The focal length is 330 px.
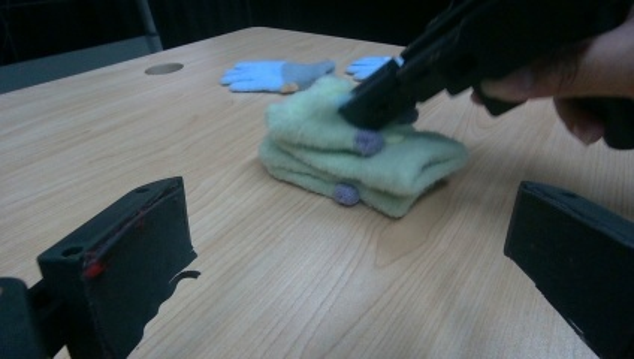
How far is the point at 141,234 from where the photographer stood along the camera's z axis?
0.07 m

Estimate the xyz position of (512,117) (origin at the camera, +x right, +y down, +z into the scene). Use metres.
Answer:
(0.172, -0.055, 0.285)

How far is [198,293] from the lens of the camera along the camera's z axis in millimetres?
150

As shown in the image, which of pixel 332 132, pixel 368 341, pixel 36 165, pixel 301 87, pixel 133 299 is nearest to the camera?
pixel 133 299

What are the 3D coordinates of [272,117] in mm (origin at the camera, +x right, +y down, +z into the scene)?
(-27, -39, 201)

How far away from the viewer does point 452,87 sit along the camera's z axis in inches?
5.32

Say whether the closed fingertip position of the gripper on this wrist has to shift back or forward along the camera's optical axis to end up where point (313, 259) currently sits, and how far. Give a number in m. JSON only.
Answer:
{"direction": "forward", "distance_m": 0.051}

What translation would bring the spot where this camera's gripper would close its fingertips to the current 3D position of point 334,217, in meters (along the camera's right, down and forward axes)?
(0.000, 0.014, 0.075)

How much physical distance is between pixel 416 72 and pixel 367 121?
0.141ft

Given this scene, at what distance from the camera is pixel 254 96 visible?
0.34 meters

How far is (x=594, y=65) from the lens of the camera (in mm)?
126

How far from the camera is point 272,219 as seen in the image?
18.9 cm

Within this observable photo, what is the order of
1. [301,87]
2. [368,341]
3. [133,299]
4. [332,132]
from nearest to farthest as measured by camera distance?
[133,299] → [368,341] → [332,132] → [301,87]

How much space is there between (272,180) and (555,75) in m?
0.16

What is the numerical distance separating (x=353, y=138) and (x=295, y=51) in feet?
1.12

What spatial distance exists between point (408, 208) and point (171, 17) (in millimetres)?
1840

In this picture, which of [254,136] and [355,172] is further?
[254,136]

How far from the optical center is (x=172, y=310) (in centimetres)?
14.4

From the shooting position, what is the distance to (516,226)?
0.09 meters

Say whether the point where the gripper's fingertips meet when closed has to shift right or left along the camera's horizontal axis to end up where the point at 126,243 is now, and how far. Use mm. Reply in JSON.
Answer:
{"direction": "left", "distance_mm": 48}

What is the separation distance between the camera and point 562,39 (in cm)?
11.8

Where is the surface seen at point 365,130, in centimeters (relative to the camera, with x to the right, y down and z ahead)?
(2.7, -2.8, 18.4)

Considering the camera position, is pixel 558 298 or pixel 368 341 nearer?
pixel 558 298

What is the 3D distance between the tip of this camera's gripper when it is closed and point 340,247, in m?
0.06

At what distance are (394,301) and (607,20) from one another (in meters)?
0.13

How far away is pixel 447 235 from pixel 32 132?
1.178 ft
